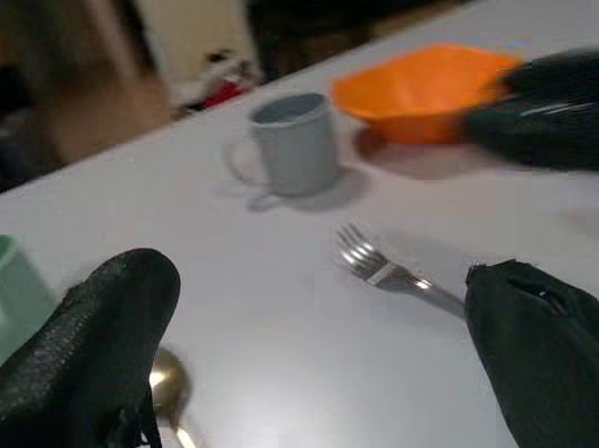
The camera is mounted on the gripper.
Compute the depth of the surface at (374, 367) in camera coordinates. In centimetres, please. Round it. The depth is 27cm.
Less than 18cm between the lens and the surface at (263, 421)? No.
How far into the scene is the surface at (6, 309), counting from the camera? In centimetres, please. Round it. Depth: 30cm.
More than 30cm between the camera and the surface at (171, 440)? No.
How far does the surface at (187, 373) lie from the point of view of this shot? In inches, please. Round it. It's roughly 12in from the lens.
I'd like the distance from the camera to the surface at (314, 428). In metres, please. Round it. Estimated at 0.25m.
